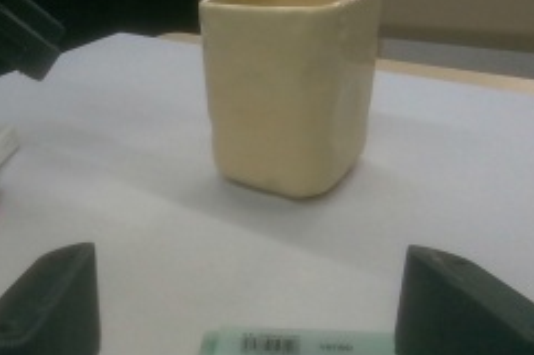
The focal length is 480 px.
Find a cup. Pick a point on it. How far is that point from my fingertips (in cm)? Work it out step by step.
Where the fingertips would meet: at (242, 270), depth: about 11.2 cm
Cup: at (287, 27), depth: about 23.3 cm
Ahead = object depth - fingertip depth = 23.3 - 11.2 = 12.1 cm
Right of the fingertips: about 3.2 cm
Down from the fingertips: about -11.1 cm
Distance = sqrt(ahead^2 + right^2 + down^2) = sqrt(12.1^2 + 3.2^2 + (-11.1)^2) = 16.7 cm
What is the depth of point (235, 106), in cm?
27.8
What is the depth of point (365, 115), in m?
0.298
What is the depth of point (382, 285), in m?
0.234
